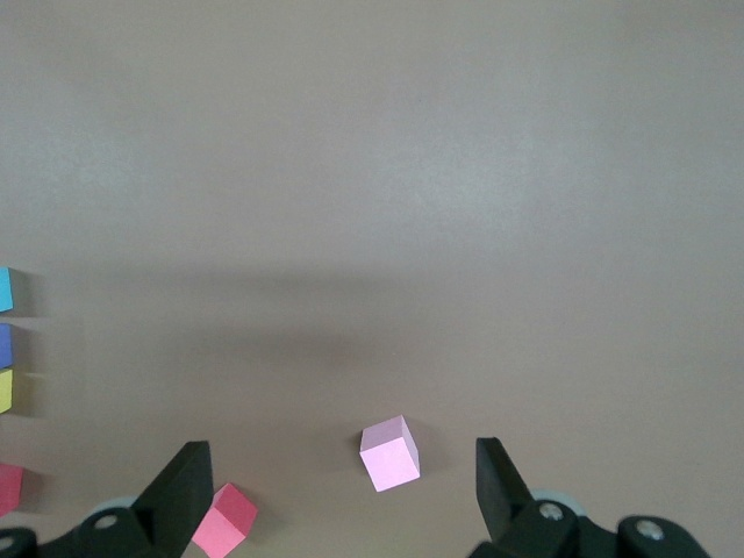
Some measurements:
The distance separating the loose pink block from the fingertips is 17.1in.
